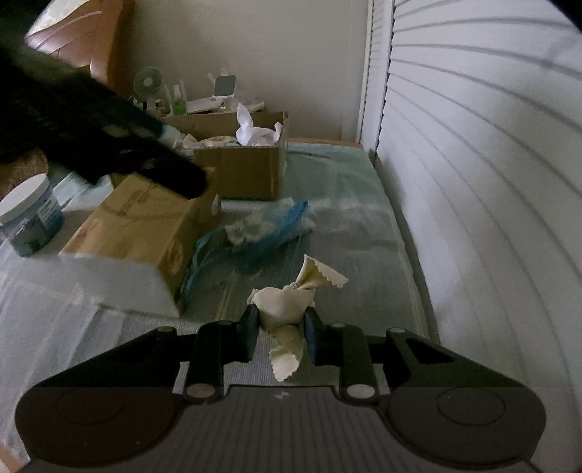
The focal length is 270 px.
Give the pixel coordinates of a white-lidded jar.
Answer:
(29, 214)

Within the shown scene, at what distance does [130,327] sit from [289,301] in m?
0.132

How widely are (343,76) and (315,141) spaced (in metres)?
0.541

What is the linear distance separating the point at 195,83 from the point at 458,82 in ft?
3.135

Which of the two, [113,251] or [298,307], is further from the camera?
[113,251]

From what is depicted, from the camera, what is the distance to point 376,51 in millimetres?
550

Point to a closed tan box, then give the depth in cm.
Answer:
(146, 222), 17.4 cm

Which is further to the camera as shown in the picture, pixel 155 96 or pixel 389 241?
pixel 155 96

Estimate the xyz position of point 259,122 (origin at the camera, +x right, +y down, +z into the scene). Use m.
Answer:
(-0.030, -0.183, 0.354)

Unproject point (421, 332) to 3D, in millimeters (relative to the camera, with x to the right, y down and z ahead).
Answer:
(103, 60, 175)

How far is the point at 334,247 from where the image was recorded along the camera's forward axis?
233mm

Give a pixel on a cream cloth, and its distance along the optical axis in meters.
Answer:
(287, 302), 0.129 meters

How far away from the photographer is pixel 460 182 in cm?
16.6

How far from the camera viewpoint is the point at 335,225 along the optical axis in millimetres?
255

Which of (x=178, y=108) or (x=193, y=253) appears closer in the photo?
(x=193, y=253)

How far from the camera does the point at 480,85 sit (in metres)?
0.121

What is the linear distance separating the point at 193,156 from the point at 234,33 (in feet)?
2.572

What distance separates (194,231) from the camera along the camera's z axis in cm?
20.1

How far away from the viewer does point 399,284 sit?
0.679 ft

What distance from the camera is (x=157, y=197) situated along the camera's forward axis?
198mm
